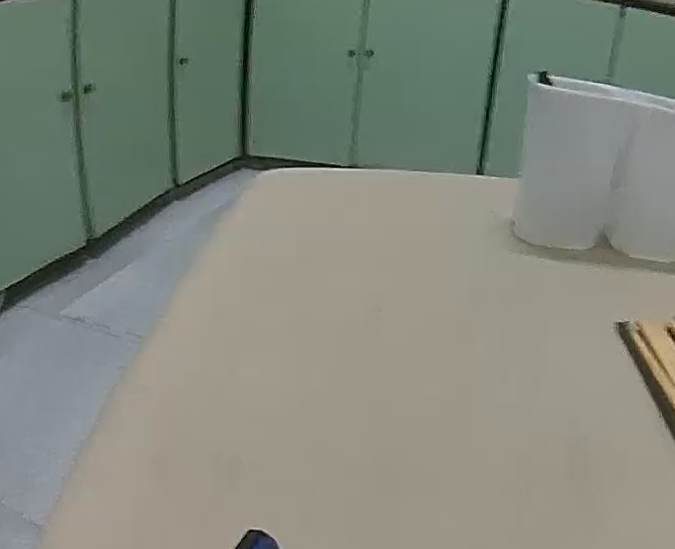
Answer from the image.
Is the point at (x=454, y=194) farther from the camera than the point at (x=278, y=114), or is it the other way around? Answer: point at (x=278, y=114)
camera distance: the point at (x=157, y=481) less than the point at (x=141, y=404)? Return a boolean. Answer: true
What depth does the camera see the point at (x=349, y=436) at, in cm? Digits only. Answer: 25.4
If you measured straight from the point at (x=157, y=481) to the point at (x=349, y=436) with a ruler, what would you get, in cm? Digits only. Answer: 8.4
